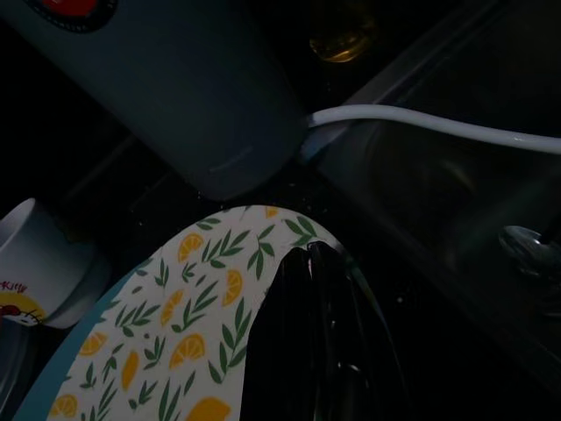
Which is further off, pixel (209, 382) or pixel (215, 50)? pixel (215, 50)
how far away is pixel (195, 346) from the camera in this shot
Answer in cm. 16
Hey, which is nearer the camera, pixel (57, 258) or pixel (99, 344)? pixel (99, 344)
Give me the range from the camera to pixel (375, 138). Answer in cm. 26
Camera-to-pixel (279, 157) range in cm? 23
